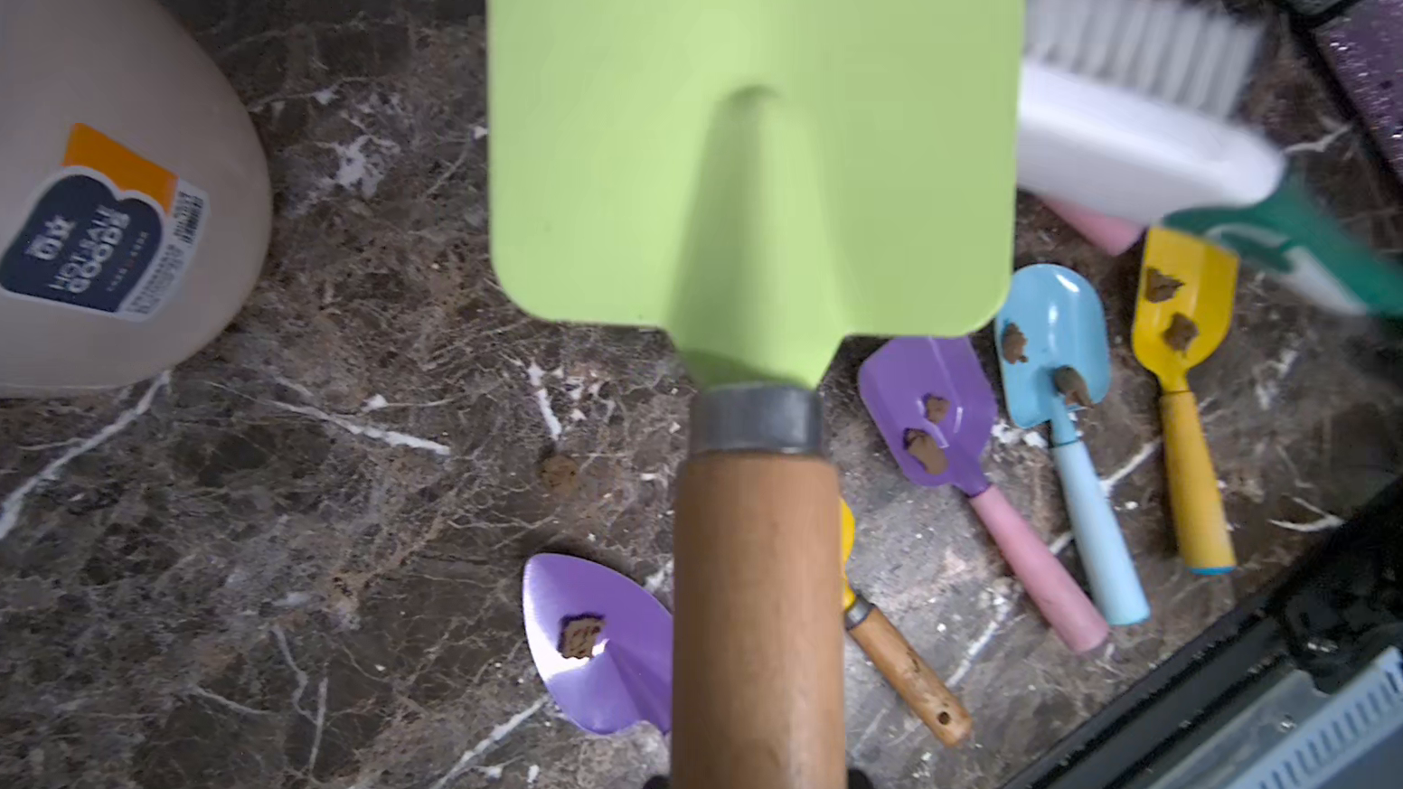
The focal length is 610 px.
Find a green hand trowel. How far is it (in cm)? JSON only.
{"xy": [755, 95], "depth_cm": 8.3}
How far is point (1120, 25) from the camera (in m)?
0.102
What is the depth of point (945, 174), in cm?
8.3
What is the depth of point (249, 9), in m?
0.298
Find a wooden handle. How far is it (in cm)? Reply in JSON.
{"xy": [761, 780], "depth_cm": 6.8}
